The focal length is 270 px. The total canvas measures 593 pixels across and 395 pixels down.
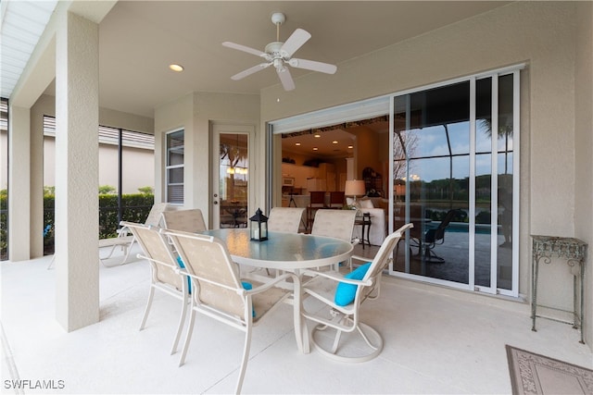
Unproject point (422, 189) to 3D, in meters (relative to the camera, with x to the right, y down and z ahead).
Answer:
(1.51, -0.10, 3.20)

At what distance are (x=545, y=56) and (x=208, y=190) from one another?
4.71 metres

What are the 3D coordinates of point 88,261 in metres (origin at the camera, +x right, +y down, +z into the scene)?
(-1.78, 0.55, 2.27)

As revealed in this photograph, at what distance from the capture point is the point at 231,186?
16.5ft

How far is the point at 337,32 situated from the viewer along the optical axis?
9.79 ft

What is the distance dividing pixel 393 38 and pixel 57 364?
4.22 meters

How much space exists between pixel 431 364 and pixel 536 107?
2429 millimetres

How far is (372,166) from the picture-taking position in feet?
29.8

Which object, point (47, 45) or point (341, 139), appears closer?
point (47, 45)

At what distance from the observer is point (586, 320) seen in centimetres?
203

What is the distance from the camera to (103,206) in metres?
5.80

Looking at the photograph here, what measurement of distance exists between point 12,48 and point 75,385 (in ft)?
12.1

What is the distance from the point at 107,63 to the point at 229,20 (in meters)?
2.12

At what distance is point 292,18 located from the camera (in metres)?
2.69

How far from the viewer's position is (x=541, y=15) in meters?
2.42

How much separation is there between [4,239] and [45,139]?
197cm

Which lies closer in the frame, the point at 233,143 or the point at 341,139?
the point at 233,143

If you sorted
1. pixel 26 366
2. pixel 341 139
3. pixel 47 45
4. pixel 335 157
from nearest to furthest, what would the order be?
1. pixel 26 366
2. pixel 47 45
3. pixel 341 139
4. pixel 335 157

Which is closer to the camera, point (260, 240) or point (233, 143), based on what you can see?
point (260, 240)

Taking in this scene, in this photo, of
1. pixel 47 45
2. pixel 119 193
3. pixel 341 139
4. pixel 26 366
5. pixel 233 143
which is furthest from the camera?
pixel 341 139

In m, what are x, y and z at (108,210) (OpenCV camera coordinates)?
(-4.15, 0.29, 5.89)

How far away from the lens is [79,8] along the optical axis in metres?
2.14

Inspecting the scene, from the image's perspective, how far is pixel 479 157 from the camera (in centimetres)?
280
